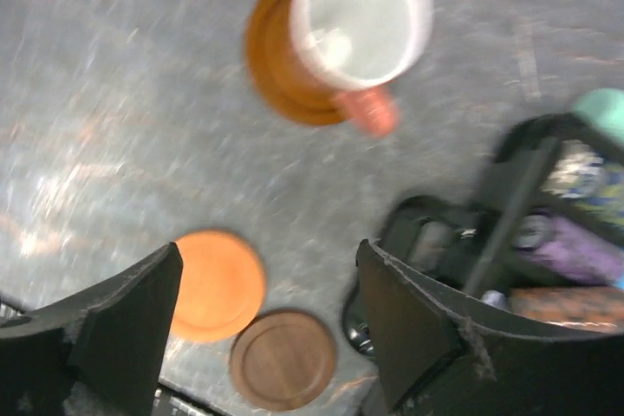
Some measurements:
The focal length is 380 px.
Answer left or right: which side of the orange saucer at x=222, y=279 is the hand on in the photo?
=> right
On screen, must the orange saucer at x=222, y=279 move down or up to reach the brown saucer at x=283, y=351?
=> down
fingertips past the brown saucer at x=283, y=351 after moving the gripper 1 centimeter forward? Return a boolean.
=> False
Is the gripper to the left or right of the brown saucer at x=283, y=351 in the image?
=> left
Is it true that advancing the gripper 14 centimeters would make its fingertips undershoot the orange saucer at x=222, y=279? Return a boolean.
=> False
